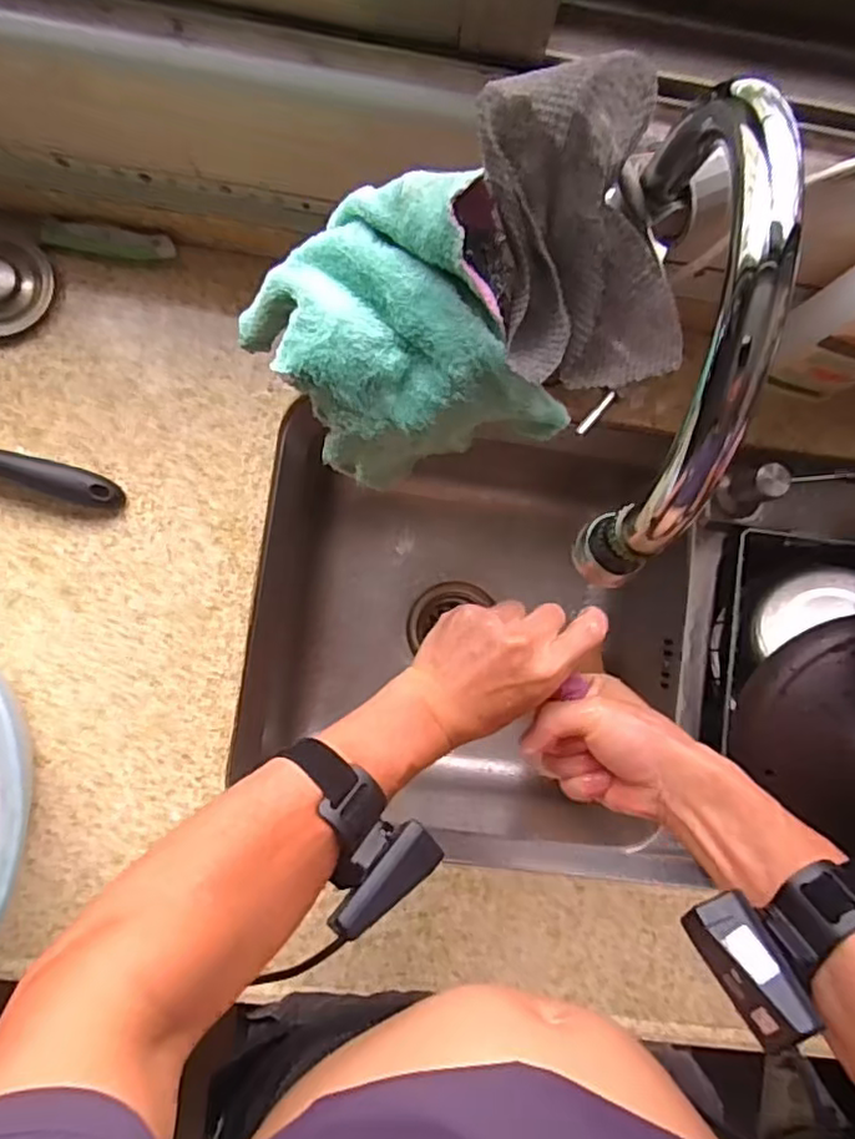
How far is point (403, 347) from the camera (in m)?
0.321
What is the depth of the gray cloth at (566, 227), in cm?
32.7
